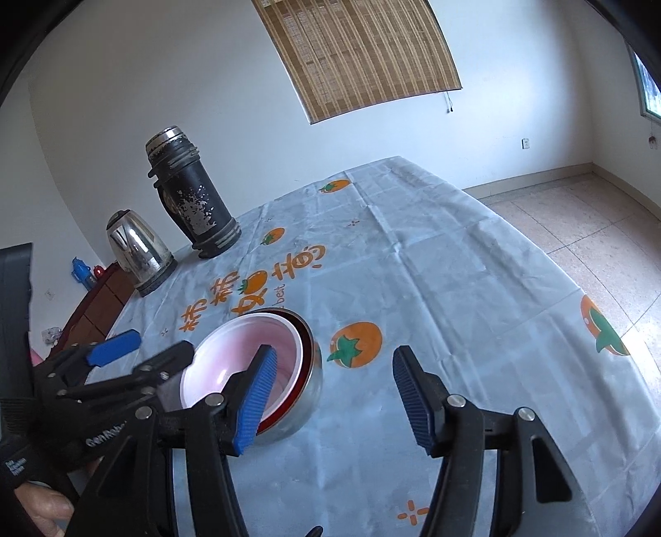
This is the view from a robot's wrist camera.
Query: From this vantage point, how far off is the surface at (208,303)?
Result: 40.5 cm
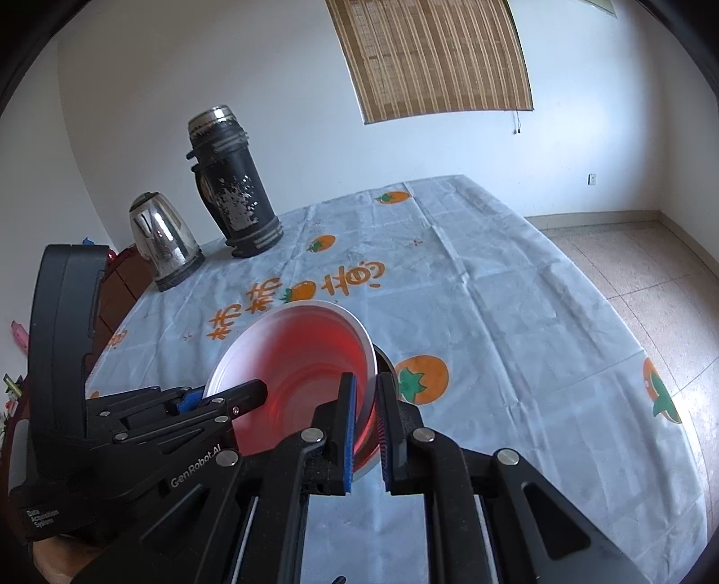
Query: From this vantage point, how far off is the surface at (264,82)?
Result: 119.4 cm
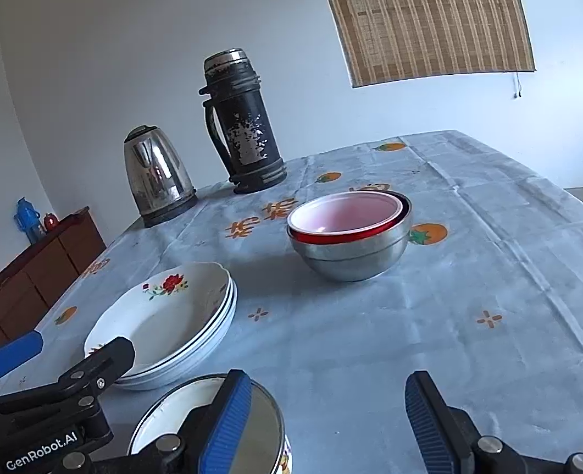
Query: From this vantage point, how far off is the surface at (369,196)?
Result: 37.1 cm
